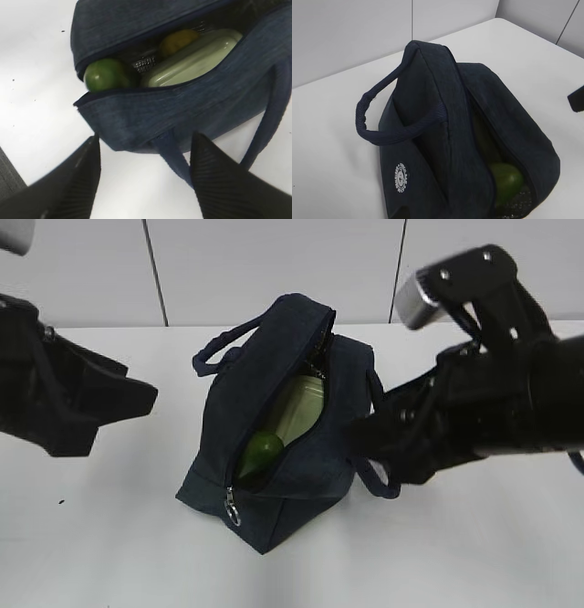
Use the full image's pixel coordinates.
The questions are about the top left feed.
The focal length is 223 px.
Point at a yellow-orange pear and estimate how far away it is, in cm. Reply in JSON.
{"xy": [177, 41], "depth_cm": 32.1}
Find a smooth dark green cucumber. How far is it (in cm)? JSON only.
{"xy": [106, 75], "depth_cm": 18.7}
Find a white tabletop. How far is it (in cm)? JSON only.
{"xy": [37, 91], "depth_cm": 38.0}
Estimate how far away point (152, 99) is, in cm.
18.9
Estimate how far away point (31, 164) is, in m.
0.320
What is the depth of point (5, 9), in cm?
49.8
